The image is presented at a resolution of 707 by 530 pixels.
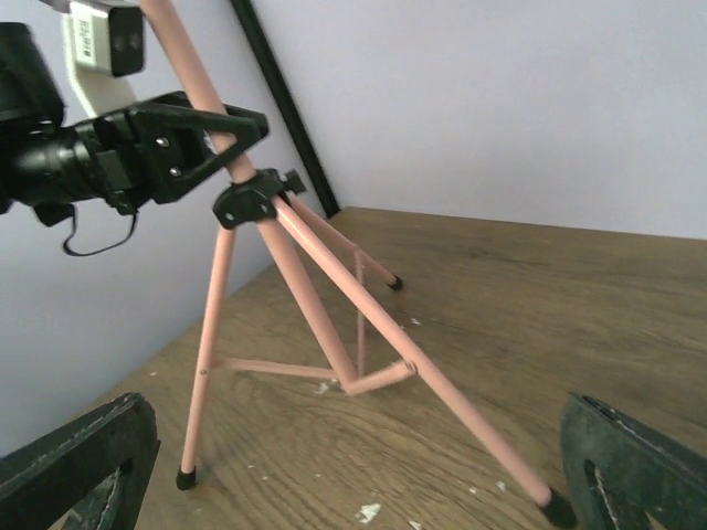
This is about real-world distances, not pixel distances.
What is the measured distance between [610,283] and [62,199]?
21.08 inches

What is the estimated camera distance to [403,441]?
16.12 inches

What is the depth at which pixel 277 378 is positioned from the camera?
0.550m

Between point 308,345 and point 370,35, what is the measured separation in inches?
18.05

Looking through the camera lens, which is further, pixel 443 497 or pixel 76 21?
pixel 443 497

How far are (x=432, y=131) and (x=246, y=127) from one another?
16.95 inches

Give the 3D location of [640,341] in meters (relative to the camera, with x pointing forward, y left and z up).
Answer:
(0.402, -0.272, -0.072)

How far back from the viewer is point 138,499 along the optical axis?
0.291 feet

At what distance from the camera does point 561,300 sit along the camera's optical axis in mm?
481

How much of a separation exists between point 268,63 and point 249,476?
27.91 inches

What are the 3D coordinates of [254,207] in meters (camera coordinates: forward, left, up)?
(0.322, 0.072, 0.043)

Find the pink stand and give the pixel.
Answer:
(331, 276)

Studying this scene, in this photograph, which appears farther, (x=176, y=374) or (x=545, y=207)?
(x=176, y=374)

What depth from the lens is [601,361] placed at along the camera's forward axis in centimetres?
40.0

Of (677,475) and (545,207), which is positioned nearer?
(677,475)

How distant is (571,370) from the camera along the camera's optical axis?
0.404m

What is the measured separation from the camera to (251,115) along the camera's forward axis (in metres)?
0.308

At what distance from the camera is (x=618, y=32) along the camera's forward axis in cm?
42.2
